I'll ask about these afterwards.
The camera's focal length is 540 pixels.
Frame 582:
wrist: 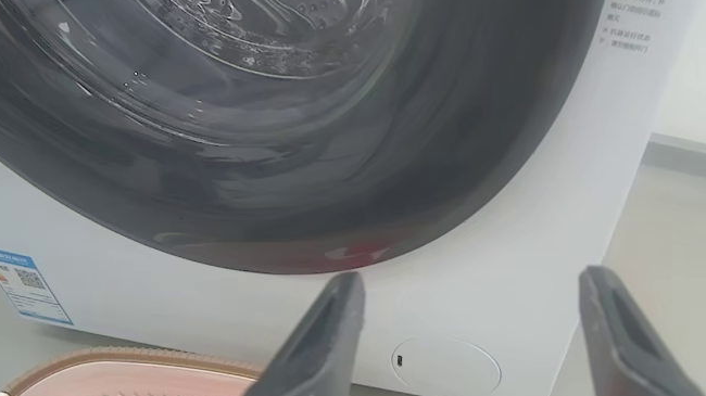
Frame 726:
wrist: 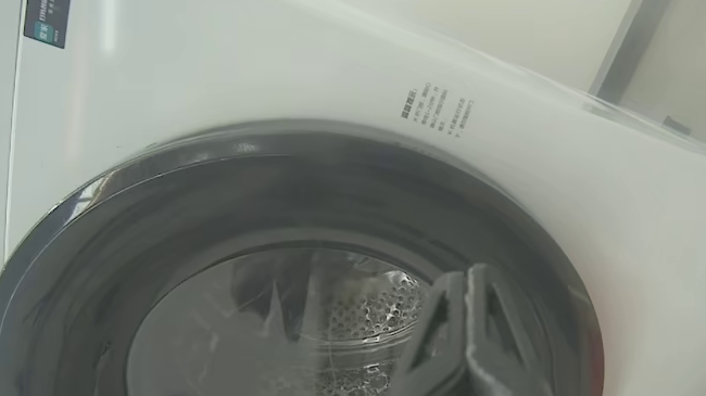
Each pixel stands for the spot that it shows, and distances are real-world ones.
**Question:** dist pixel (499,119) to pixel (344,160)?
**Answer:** Pixel (344,160) lies at a distance from pixel (499,119) of about 11.9 centimetres.

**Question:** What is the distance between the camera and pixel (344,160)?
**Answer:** Pixel (344,160) sits 34.6 centimetres from the camera.

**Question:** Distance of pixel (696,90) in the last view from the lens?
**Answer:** Pixel (696,90) in the last view appears at a camera distance of 77.4 centimetres.

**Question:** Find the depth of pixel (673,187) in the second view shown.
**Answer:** Seen from the camera, pixel (673,187) in the second view shown lies at a depth of 40.3 centimetres.

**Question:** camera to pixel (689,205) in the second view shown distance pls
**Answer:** Pixel (689,205) in the second view shown sits 41.0 centimetres from the camera.

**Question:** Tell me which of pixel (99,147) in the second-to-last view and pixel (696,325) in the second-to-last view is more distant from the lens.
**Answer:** Looking at pixel (99,147) in the second-to-last view and pixel (696,325) in the second-to-last view, the one further back is pixel (696,325) in the second-to-last view.

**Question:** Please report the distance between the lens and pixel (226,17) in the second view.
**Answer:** The camera is separated from pixel (226,17) in the second view by 36.8 centimetres.

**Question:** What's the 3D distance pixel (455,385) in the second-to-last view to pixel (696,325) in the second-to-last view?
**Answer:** The direct distance between pixel (455,385) in the second-to-last view and pixel (696,325) in the second-to-last view works out to 37.5 centimetres.

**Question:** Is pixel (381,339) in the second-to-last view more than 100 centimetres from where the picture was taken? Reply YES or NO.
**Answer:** NO

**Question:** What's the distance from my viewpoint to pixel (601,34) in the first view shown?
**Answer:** Pixel (601,34) in the first view shown is at a depth of 28.5 centimetres.

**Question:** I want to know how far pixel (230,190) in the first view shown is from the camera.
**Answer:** Along the camera's viewing axis, pixel (230,190) in the first view shown is 43.9 centimetres out.

